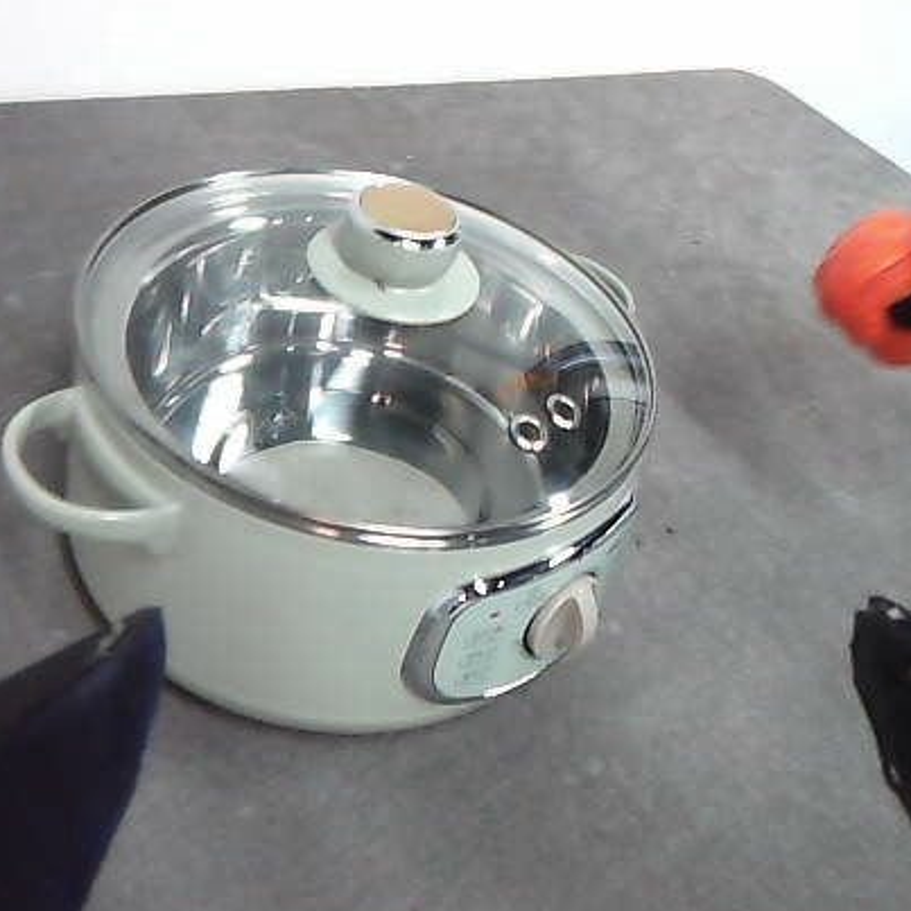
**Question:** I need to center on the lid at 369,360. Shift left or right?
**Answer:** left

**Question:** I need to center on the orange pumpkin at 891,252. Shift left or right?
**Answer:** right

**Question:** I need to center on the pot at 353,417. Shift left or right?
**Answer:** left

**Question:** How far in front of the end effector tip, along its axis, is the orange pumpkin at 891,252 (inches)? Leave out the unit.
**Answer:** 15.4

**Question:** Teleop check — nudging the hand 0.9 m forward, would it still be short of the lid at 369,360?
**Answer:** no

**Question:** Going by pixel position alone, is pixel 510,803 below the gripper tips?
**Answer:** yes

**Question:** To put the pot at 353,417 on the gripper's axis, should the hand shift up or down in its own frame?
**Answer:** down

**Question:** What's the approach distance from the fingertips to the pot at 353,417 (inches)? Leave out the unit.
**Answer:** 15.9

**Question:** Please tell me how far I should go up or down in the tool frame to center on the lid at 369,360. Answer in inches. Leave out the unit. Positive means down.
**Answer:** 3.2

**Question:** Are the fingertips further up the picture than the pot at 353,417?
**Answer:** no

